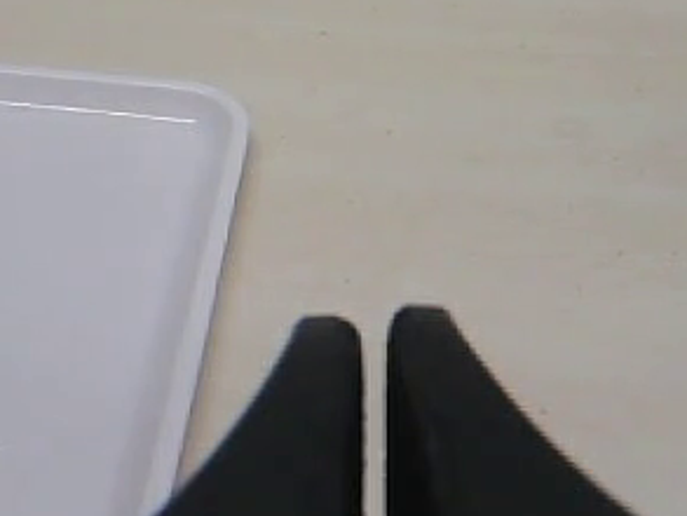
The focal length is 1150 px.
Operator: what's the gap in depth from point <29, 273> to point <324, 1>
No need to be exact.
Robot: 17cm
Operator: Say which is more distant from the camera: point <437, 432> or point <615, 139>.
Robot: point <615, 139>
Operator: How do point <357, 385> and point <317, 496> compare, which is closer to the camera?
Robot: point <317, 496>
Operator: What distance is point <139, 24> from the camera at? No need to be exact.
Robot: 53cm
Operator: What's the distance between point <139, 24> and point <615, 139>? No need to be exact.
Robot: 22cm
